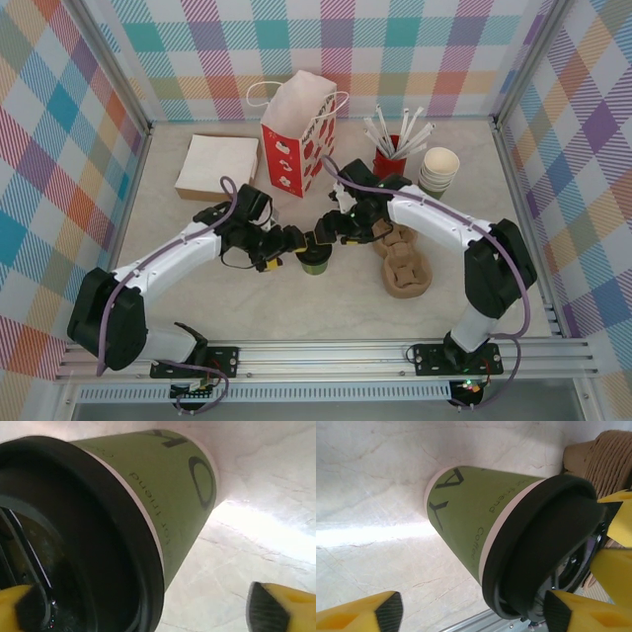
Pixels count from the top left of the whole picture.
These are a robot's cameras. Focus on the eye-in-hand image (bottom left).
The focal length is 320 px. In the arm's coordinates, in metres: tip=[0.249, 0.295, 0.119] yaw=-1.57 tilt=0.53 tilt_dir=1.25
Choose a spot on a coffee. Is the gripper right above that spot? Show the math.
Coffee: at (160, 480)
Spot straight below the gripper: (144, 600)
Gap right in the image ≈ -0.010 m (measured parallel to the ground, though from here the point appears right of the landing spot)
Gap up in the image ≈ 0.027 m
Image right, in the arm's axes = (cos(yaw), sin(yaw)) = (cos(-1.57), sin(-1.57)) = (0.001, -1.000)
Image up, in the arm's axes = (-sin(yaw), cos(yaw)) = (1.000, 0.001)
Move = gap right × image right + gap up × image up = -0.010 × (0.001, -1.000) + 0.027 × (1.000, 0.001) = (0.027, 0.010) m
Target = tip + move = (0.249, 0.295) + (0.027, 0.010) = (0.276, 0.305) m
Length of the move = √(0.027² + 0.010²) = 0.029 m
Lined up (within 0.02 m)? 0.029 ≥ 0.02, so no
